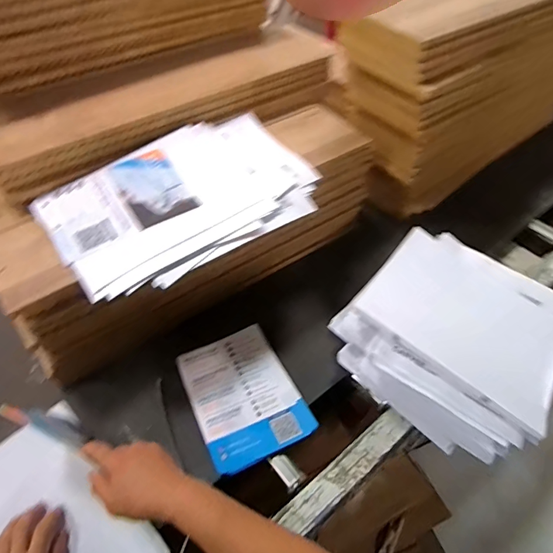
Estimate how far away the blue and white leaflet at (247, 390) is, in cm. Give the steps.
Endpoints: (215, 341), (271, 454)
True size ~ 20.2 cm
Apparent size = sqrt((271 - 215)**2 + (454 - 341)**2) = 126 px
Focal length ~ 420 px
Depth = focal length * true size / apparent size = 420 * 20.2 / 126 = 67.3 cm
